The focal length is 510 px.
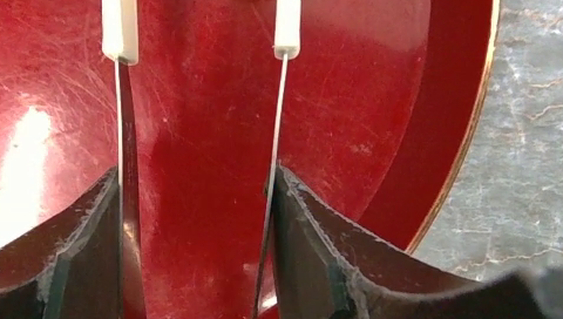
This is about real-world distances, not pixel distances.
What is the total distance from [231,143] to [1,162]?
0.264 feet

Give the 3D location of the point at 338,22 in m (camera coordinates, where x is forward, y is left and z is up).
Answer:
(0.179, -0.019, 0.048)

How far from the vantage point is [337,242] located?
9.4 centimetres

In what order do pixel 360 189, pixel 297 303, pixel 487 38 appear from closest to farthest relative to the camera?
pixel 297 303 < pixel 487 38 < pixel 360 189

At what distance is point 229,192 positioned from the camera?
7.08 inches

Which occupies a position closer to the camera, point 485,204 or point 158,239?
point 158,239

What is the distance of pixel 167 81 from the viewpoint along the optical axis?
0.561ft

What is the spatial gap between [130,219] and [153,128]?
45 mm

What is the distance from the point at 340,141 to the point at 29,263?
12.6 centimetres

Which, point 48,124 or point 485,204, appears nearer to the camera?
point 48,124

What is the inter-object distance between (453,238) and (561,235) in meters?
0.04

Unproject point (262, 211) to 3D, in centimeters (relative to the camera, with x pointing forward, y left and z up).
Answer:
(18.3, 0.8, -1.8)

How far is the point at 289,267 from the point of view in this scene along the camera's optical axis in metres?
0.12

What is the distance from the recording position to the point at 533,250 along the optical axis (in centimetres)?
20.7

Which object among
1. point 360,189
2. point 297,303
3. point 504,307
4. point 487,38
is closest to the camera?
point 504,307

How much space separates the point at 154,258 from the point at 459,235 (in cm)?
11.2

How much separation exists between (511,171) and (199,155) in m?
0.12

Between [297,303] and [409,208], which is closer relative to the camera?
[297,303]

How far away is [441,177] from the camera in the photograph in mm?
168

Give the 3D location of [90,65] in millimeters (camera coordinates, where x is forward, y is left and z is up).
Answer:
(165, 65, 32)

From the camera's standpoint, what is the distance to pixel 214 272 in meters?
0.18

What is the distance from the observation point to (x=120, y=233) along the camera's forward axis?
0.12 m

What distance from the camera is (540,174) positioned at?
20.3cm
